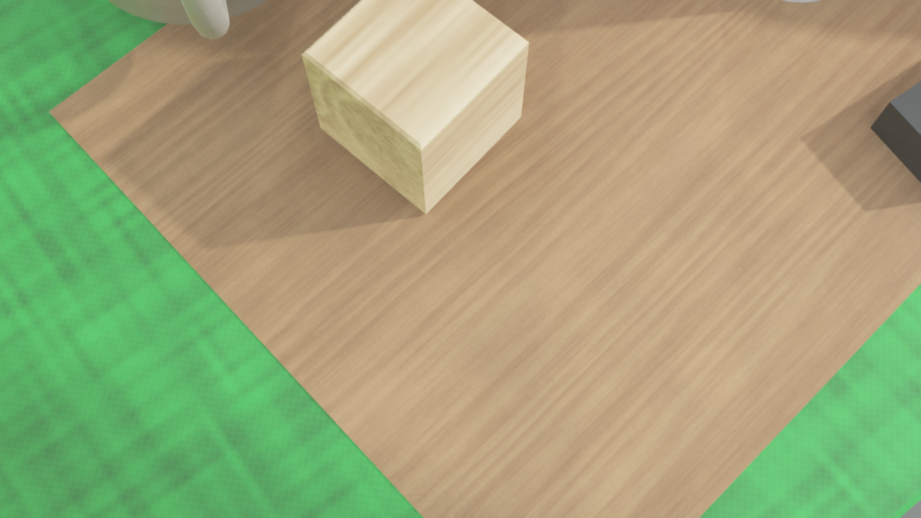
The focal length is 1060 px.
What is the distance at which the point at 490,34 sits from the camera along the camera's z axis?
30.0 cm

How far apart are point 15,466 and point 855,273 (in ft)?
0.835

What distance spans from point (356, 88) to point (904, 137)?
17.1 cm

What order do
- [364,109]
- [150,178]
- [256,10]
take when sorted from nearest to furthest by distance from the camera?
[364,109], [150,178], [256,10]

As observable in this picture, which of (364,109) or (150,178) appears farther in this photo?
(150,178)

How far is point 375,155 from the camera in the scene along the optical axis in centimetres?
32.0

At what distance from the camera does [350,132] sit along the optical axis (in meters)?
0.320

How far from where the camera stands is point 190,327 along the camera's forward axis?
316 millimetres

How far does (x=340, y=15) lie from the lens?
356 mm

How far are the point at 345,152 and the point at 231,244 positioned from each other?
1.83 inches

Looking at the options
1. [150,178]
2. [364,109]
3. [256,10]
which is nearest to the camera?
[364,109]

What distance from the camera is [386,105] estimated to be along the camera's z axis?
0.956ft

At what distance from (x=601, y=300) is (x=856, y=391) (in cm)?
7.8

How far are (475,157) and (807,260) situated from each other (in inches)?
4.21

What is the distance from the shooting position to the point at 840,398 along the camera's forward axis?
309mm

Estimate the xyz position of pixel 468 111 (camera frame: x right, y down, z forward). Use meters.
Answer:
(0.002, -0.042, 0.297)

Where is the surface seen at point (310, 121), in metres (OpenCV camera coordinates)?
(-0.048, -0.045, 0.341)

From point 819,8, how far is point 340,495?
0.737ft

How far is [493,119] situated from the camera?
0.319 metres

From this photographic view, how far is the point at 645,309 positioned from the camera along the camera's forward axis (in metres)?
0.318

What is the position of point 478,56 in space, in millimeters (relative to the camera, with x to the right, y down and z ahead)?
(5, -57, 297)

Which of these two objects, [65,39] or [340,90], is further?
[65,39]

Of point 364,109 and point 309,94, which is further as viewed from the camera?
point 309,94
